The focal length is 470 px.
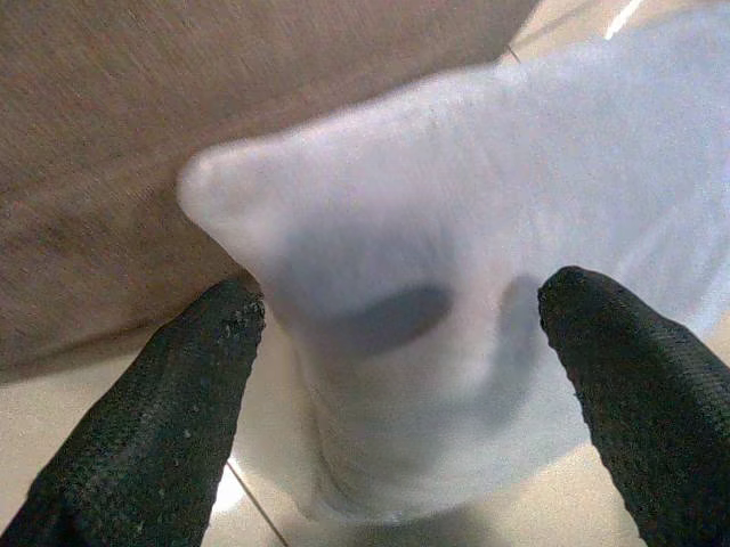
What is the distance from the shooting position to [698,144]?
157 millimetres

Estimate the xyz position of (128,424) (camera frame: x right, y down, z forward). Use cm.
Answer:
(-3.2, 2.0, 6.2)

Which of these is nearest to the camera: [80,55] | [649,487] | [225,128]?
[649,487]

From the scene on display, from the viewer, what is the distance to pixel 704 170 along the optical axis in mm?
159

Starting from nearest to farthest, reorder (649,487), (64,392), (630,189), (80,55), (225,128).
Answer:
(649,487) < (80,55) < (225,128) < (630,189) < (64,392)

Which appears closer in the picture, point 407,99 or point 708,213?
point 407,99

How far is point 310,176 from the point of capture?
12.3cm

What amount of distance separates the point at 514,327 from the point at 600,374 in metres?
0.060

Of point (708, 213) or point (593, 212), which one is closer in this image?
point (593, 212)

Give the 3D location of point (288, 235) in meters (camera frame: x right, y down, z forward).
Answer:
(-0.021, -0.010, 0.124)

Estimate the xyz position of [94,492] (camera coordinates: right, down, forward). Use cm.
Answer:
(-3.2, 2.6, 5.5)

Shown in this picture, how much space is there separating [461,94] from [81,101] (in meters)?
0.101

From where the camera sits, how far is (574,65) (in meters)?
0.154

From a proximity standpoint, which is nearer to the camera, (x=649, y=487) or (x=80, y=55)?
(x=649, y=487)

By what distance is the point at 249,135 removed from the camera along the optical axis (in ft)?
0.421

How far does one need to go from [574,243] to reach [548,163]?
0.083 ft

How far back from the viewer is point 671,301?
173mm

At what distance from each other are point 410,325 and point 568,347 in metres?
0.049

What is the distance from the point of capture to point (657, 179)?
0.492ft

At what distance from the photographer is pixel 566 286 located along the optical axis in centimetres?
9.9

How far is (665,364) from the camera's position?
6.8 cm

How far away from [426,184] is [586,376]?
0.212 feet

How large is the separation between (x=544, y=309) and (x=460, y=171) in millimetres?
45
